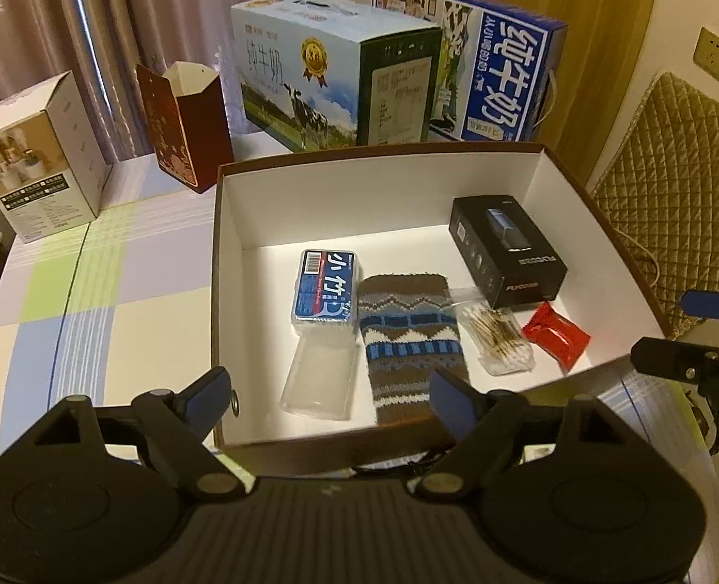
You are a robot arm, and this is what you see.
distance camera the red packet at <555, 339>
Roughly is fine. -> 32 cm
26 cm: is the black FLYCO box at <506, 251> farther than that from the camera? -> yes
How far into the scene is the blue pack at <325, 287>, counting from the camera? Roughly is fine. -> 32 cm
Which sits further from the lens, the surface at <82, 177> or the white carton at <41, 158>? -> the surface at <82, 177>
